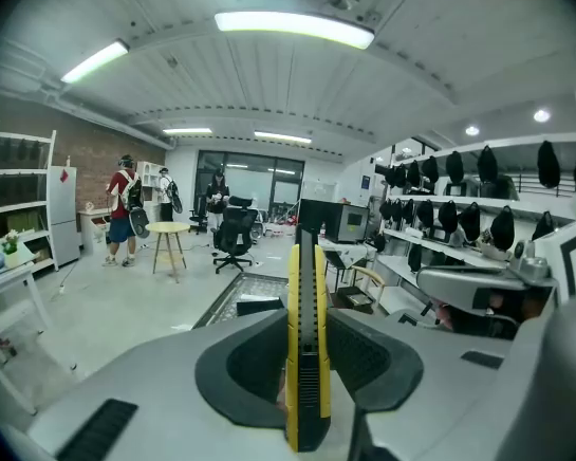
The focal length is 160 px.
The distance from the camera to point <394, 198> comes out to 1.61 m.
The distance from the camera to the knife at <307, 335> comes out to 0.09 m.
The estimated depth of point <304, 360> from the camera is 0.08 m.
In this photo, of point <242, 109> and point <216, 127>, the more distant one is point <216, 127>.
